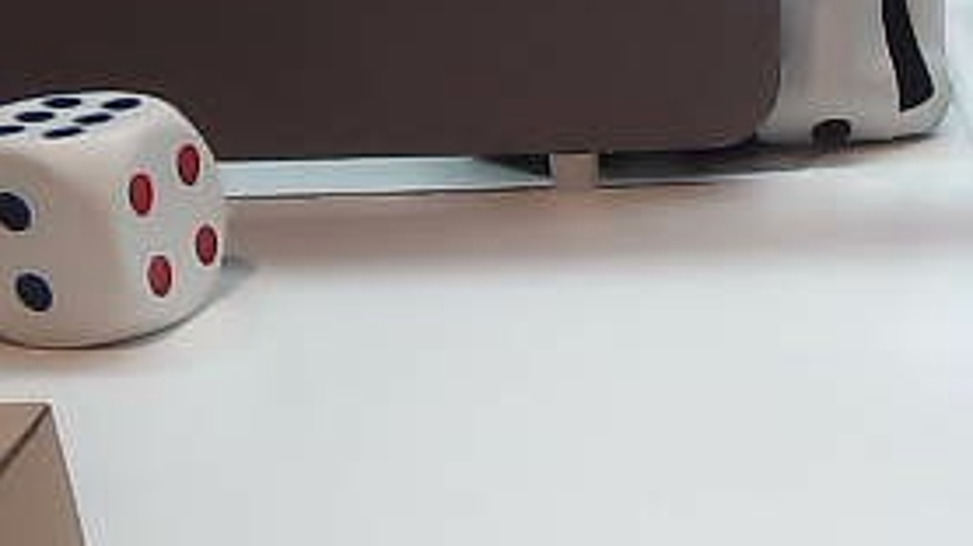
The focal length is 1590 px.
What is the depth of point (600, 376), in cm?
58.0
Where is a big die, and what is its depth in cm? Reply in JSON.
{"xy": [82, 197], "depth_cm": 59.0}
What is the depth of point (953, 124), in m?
0.853
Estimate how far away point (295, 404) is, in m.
0.569
